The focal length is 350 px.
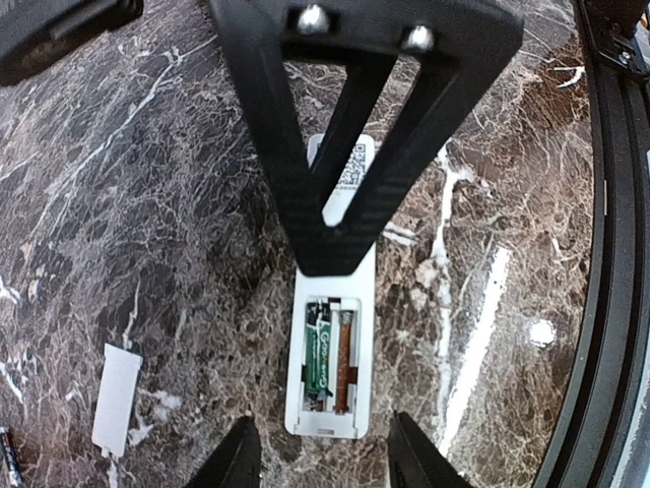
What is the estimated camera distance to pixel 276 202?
0.078 m

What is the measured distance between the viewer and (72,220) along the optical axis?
205 mm

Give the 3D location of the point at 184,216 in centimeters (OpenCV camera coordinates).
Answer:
(-7.8, -1.7, 19.6)

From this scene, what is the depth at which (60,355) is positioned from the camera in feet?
0.564

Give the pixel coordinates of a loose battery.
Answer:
(9, 458)

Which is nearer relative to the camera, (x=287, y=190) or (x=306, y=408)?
(x=287, y=190)

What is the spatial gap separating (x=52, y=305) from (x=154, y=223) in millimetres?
95

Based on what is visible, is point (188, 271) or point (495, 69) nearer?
point (495, 69)

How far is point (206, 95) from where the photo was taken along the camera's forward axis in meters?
0.229

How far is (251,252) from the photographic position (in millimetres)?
184

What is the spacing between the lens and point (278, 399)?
0.157 metres

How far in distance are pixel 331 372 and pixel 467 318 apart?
0.074 meters

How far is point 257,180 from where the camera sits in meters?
0.199

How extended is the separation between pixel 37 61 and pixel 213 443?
0.580 ft

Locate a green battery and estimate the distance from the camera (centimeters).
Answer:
[320,351], 14.3 centimeters

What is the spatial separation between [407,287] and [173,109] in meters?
0.202

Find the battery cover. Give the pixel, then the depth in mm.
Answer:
[117, 397], 160 mm

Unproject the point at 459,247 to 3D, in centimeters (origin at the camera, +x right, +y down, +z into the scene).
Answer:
(7.6, 0.1, 17.4)

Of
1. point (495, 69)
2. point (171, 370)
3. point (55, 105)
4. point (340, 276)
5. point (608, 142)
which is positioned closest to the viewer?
point (495, 69)

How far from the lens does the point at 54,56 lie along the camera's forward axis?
6.4cm
